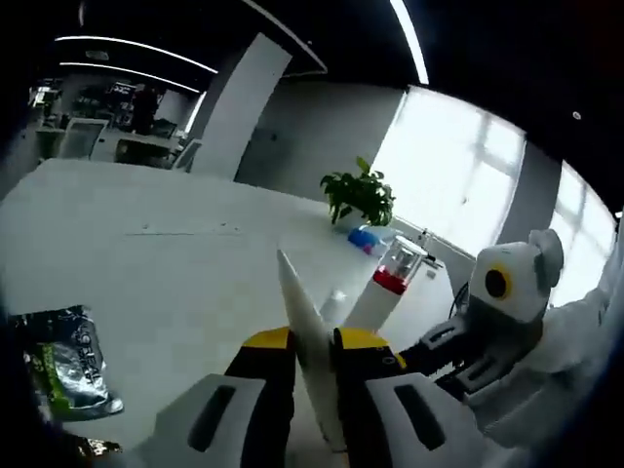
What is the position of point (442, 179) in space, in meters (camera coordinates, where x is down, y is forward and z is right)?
(-0.636, 2.068, 1.502)

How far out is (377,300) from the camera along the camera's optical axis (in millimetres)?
194

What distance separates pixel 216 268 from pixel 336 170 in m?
2.608

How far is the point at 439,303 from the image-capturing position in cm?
56.1

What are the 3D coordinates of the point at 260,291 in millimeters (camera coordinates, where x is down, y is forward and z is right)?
(91, 308, -86)

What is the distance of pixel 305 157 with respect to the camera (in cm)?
296.2

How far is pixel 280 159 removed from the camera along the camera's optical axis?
320.4cm

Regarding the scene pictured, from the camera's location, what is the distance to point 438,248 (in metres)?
2.054

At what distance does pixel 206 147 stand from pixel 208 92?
1.006 m

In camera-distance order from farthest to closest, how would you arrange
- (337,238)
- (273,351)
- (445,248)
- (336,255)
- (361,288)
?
(445,248) > (337,238) > (336,255) > (361,288) > (273,351)

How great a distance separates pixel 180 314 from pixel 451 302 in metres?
0.810

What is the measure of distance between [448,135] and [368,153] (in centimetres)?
112.5

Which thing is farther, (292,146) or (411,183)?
(292,146)

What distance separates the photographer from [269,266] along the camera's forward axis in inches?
15.43

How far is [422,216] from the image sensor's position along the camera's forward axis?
221.8cm

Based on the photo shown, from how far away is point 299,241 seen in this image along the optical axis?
1.974ft

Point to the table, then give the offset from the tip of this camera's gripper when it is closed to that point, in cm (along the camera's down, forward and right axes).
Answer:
(146,263), offset (-0.6, 10.0, -24.4)

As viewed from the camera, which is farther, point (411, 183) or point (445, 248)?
point (411, 183)

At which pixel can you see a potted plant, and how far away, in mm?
(359, 194), 896 mm
